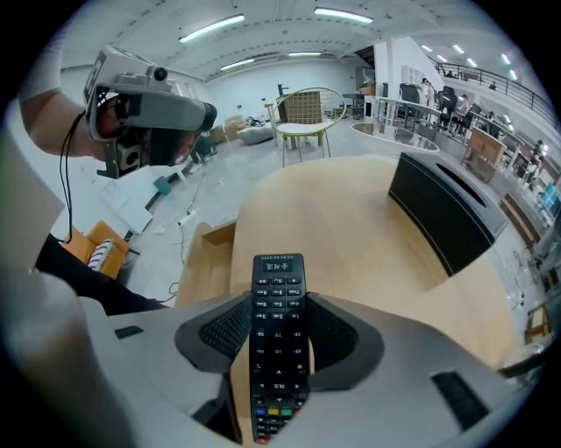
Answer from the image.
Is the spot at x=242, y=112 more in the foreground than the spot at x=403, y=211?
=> No
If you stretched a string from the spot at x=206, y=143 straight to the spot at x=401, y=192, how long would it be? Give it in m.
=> 3.44m
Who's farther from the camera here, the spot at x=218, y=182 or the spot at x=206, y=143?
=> The spot at x=206, y=143
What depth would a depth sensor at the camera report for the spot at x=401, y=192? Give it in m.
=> 0.19m
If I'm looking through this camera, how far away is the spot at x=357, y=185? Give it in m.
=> 0.26m
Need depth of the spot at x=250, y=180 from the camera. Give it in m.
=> 1.36m
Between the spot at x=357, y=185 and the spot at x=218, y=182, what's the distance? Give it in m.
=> 1.64m
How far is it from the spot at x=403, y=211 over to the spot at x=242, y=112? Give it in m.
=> 6.54m
